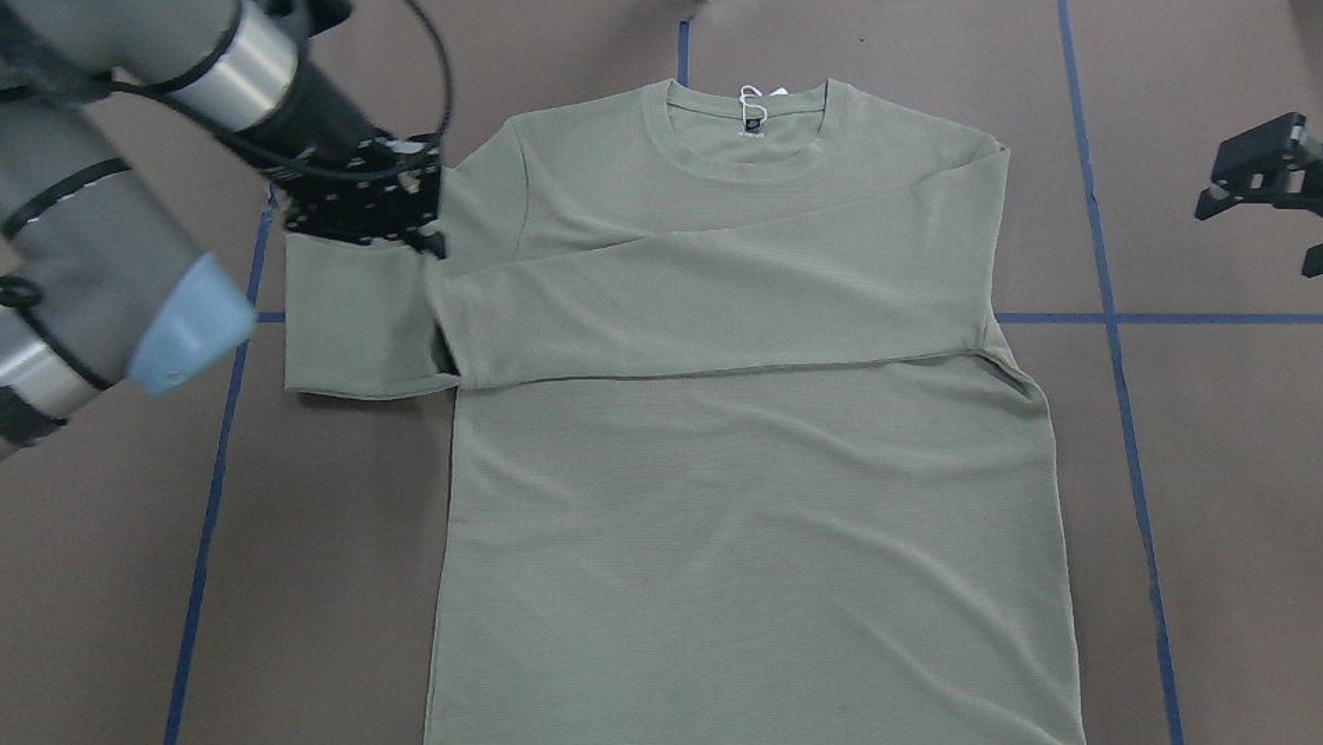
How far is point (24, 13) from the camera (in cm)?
45.7
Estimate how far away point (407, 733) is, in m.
0.765
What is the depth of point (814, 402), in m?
0.867
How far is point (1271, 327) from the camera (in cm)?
90.0
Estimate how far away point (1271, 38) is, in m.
1.023
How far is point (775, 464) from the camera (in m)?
0.848
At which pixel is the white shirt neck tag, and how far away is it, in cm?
(752, 114), 97.5 cm
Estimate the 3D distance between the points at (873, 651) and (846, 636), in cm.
2.5
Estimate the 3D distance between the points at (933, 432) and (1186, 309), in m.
0.276
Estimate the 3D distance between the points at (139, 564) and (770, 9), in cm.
81.3
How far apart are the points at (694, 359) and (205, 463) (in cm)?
43.7
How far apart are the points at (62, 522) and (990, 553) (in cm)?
78.7
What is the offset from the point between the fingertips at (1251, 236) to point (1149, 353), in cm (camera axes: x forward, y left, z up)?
21.6, -2.7, -6.4
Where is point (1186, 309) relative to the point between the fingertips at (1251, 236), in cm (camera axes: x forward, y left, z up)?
22.8, -6.8, -2.2
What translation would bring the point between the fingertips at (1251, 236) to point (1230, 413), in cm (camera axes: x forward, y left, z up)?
19.0, -8.8, -12.0
